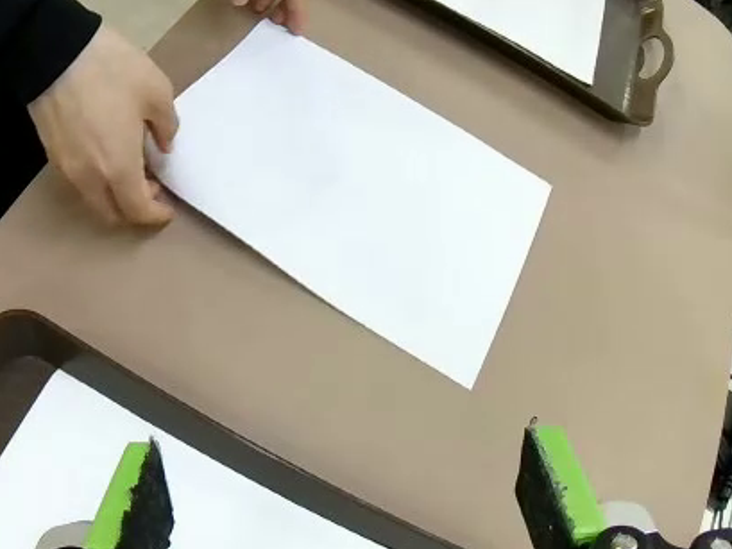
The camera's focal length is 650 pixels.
### Determine whether the spot at <4, 467> is positioned farther from the camera than the spot at <484, 143>.
Nope.

### What depth does the camera see the spot at <367, 18> at (inches)?
The spot at <367, 18> is at a depth of 22.8 inches.

### Let me know the depth of the spot at <45, 206>. [inches]
Measured from the camera, the spot at <45, 206> is 16.3 inches away.

### As seen in the photo, which lies farther from the camera: the spot at <285, 72> or the spot at <430, 451>?
When the spot at <285, 72> and the spot at <430, 451> are compared by camera distance, the farther is the spot at <285, 72>.

